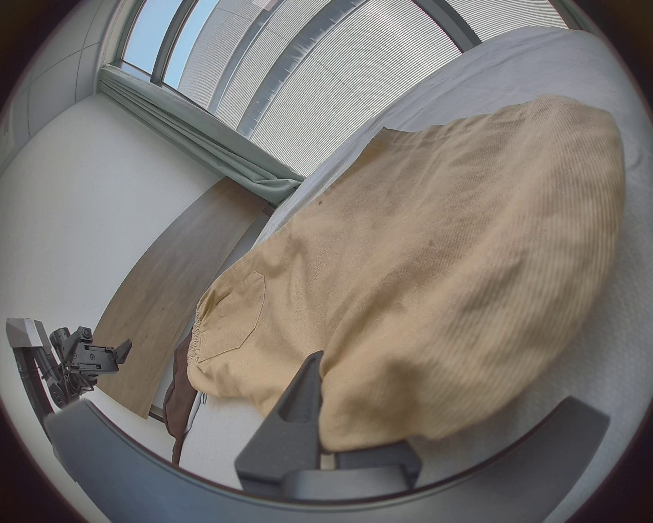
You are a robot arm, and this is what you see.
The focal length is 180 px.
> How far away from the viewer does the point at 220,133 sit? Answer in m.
Approx. 0.86 metres
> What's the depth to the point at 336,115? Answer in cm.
Approx. 81 centimetres
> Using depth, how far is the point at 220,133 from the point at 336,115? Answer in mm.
Approx. 735 millimetres
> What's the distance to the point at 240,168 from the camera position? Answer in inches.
Approx. 40 inches
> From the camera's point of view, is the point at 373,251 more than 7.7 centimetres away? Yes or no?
Yes
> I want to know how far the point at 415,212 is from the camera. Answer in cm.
Approx. 10 centimetres
